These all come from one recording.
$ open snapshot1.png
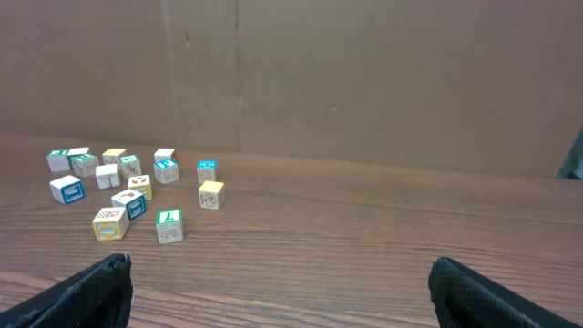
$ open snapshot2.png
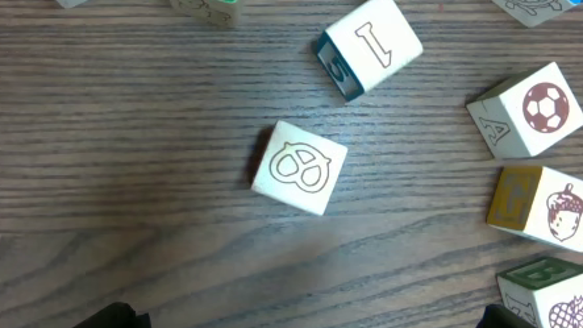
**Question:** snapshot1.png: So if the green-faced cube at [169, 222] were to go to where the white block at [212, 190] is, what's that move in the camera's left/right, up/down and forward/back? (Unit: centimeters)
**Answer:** 3.5 cm right / 3.2 cm up / 7.2 cm forward

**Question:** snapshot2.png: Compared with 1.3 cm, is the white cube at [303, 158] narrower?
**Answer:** nope

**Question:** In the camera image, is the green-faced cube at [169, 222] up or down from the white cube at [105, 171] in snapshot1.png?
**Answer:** down

